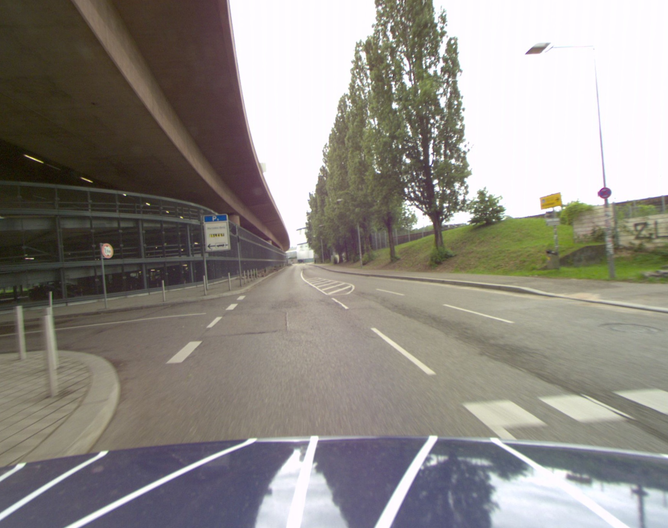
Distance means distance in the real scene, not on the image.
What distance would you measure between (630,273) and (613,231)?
467 cm

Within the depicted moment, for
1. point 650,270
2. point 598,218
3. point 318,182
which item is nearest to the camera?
point 650,270

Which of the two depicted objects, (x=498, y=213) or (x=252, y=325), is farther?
(x=498, y=213)

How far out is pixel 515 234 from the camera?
23.9 m

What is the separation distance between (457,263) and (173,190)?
80.4 ft

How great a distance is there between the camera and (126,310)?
43.8ft

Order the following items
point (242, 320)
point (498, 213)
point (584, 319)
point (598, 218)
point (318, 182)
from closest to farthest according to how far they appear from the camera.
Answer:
point (584, 319) < point (242, 320) < point (598, 218) < point (498, 213) < point (318, 182)

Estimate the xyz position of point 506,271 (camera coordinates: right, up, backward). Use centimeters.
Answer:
(935, -40, -1978)

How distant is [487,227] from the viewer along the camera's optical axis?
28.5 meters

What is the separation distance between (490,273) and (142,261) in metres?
19.6

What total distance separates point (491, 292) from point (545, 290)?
5.32 feet

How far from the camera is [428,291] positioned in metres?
13.9

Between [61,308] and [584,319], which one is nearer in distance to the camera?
[584,319]

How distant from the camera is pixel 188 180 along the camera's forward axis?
2756cm

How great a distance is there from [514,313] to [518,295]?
146 inches

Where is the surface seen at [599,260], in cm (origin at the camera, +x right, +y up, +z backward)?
(1200, 15, -1665)

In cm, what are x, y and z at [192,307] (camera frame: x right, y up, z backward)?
(-551, -169, -1332)

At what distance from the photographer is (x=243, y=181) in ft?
130

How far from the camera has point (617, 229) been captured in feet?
56.2

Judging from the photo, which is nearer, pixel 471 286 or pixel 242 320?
pixel 242 320

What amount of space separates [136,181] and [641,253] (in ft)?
103

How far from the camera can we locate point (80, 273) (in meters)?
17.5

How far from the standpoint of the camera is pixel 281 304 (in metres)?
13.1
